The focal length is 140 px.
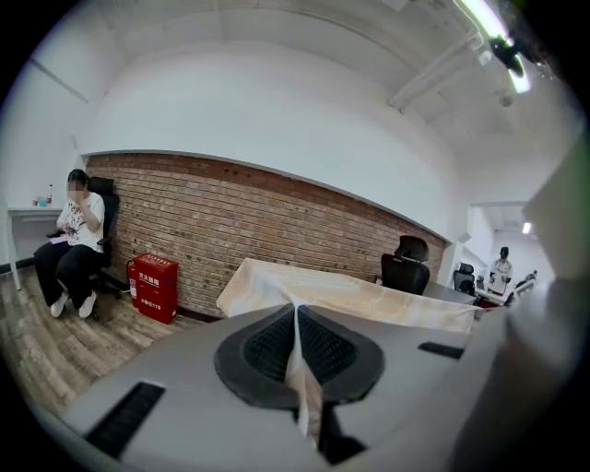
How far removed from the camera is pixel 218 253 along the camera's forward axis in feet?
3.56

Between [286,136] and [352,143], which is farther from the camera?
[352,143]

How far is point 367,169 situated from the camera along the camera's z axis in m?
1.13

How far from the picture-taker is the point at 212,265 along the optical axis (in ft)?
3.56

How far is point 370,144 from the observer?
1.11 meters

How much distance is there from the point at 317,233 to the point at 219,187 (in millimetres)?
925

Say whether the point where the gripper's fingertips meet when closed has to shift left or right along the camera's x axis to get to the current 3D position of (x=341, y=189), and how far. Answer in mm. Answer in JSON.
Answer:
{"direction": "right", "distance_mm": 387}

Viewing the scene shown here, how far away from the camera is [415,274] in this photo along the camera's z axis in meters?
0.83

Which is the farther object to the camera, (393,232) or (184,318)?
(393,232)

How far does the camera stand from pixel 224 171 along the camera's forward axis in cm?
103.6

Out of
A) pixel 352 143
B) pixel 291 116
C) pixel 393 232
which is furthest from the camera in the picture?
pixel 393 232

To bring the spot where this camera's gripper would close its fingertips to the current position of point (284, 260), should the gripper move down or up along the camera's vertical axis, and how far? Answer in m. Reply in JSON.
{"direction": "down", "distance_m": 0.157}

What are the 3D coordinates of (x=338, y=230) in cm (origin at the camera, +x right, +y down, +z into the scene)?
(41.5, -5.8, 126.6)

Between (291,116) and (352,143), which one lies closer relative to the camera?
(291,116)

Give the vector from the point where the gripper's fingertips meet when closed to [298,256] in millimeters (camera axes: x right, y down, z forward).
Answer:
(27, 127, 1105)

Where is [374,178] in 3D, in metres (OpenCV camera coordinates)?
(0.754, -0.543, 1.150)

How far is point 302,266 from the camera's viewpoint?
1.23 m

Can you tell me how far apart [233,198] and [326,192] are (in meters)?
0.81

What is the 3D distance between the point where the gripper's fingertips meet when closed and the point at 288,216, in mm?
1082

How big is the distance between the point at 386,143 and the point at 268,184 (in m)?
1.31

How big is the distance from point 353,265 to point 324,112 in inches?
58.28

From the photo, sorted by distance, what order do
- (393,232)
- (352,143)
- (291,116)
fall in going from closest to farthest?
(291,116) < (352,143) < (393,232)

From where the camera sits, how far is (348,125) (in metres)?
1.06

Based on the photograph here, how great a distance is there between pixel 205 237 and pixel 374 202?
5.016 feet

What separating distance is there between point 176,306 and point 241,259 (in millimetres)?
842

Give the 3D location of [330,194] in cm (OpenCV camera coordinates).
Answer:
(32.9, -37.5, 121.9)

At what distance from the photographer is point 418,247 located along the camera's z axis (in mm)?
909
